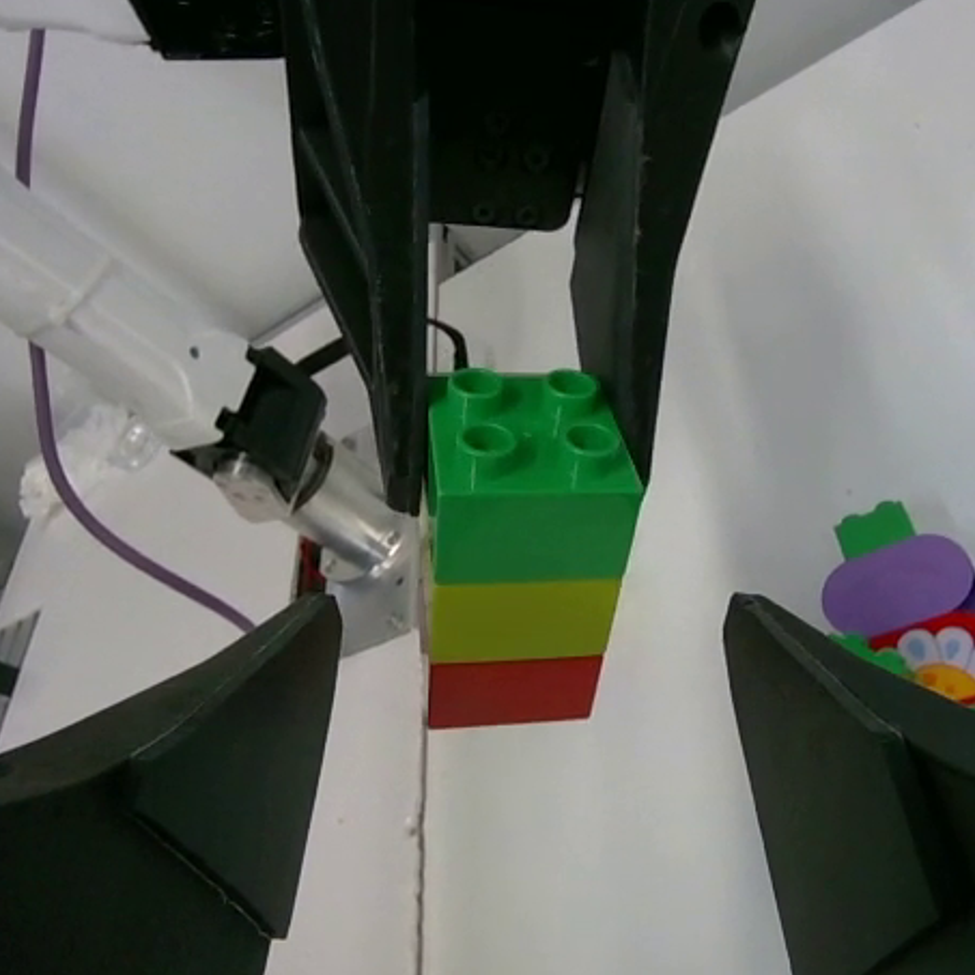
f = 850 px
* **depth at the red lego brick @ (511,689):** 15 centimetres.
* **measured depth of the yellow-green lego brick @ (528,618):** 14 centimetres.
